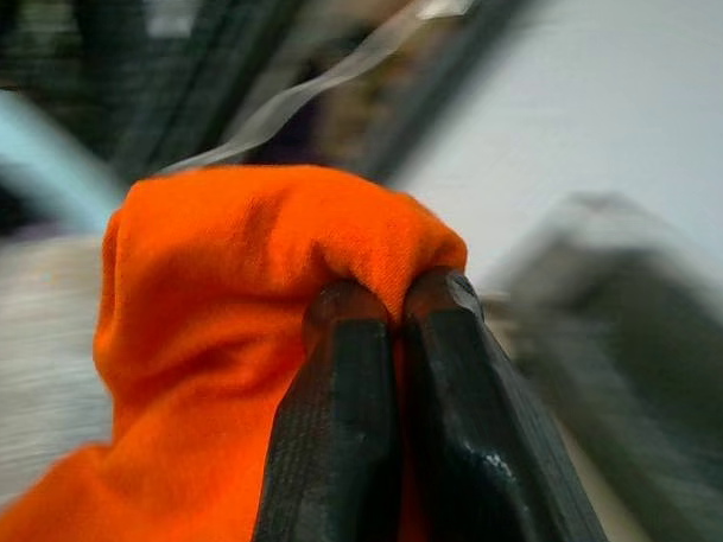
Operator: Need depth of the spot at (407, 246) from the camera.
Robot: about 0.083m
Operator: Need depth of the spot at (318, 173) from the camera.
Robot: about 0.094m
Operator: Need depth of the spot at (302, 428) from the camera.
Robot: about 0.061m
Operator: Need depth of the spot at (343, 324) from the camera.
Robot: about 0.073m
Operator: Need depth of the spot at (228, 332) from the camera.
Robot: about 0.098m
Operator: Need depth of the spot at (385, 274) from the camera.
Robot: about 0.082m
